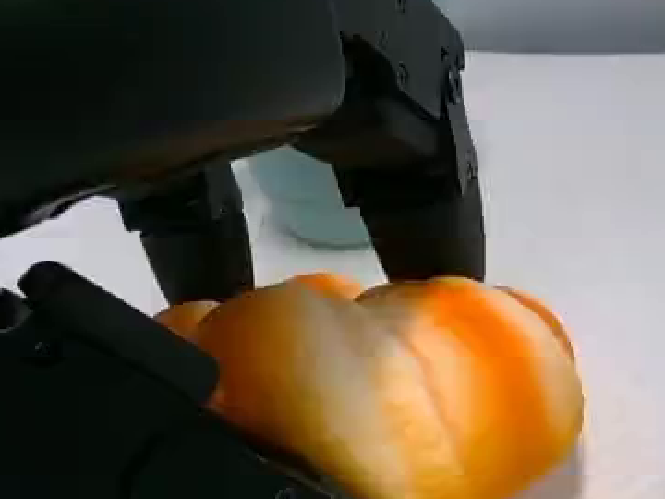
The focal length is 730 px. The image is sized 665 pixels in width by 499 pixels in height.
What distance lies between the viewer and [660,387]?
17.7cm

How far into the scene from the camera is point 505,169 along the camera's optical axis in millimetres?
277

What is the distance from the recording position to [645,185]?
0.25 m

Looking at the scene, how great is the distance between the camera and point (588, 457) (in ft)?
0.54

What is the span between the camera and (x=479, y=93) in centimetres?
33.5

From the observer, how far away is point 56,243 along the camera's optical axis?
29.9 centimetres

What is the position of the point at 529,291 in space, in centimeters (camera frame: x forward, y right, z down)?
(21.7, 5.9, 1.3)

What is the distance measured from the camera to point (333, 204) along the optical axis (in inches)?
9.70

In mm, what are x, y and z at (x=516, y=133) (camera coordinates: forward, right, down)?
(297, 75, -47)

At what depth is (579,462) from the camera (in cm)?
16.4

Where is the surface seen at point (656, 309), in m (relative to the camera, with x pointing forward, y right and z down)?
(0.200, 0.091, 0.017)

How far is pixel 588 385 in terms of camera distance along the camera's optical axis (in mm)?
182

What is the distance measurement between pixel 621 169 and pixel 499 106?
75 mm
